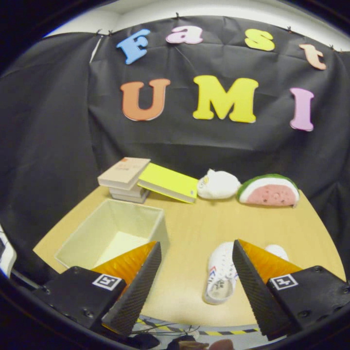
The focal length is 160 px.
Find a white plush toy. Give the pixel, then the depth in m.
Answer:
[217, 185], 0.639 m

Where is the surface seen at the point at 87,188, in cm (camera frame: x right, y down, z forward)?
(-65.3, 11.0, 102.8)

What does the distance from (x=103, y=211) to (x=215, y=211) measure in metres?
0.42

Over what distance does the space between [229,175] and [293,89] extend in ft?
2.38

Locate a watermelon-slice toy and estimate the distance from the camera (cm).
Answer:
(269, 190), 56.6 cm

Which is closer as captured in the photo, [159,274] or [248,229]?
[159,274]

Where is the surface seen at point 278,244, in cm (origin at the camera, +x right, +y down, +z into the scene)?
(33.2, 26.5, 38.3)

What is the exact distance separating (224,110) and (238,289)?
35.54 inches

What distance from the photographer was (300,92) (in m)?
0.56

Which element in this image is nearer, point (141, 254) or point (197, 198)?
point (141, 254)

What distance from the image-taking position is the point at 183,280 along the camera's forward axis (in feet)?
1.05

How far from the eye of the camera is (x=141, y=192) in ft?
2.18

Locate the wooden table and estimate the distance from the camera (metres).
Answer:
(204,223), 0.544 metres

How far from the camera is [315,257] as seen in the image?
0.27m

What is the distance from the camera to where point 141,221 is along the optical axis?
16.91 inches

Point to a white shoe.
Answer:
(219, 275)

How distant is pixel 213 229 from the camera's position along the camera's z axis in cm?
51.3

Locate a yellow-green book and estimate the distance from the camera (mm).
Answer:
(169,182), 684 mm

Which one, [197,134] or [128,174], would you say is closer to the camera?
[128,174]

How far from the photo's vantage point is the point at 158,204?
26.34 inches

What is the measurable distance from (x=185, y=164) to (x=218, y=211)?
1.418ft

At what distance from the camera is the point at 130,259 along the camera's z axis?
0.344 ft
